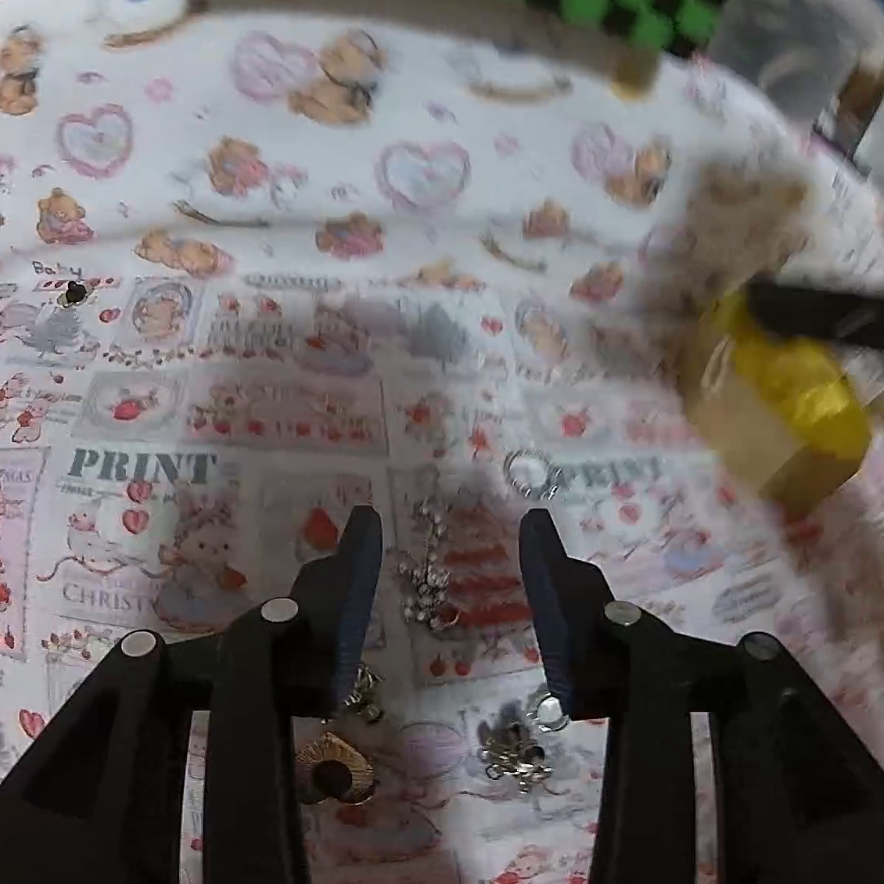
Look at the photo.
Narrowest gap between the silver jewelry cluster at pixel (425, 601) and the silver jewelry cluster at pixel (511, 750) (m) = 0.034
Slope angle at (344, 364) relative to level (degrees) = 0
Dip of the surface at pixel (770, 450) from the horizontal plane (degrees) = 89
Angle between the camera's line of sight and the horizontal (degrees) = 54
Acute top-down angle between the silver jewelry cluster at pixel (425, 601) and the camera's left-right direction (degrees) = 84
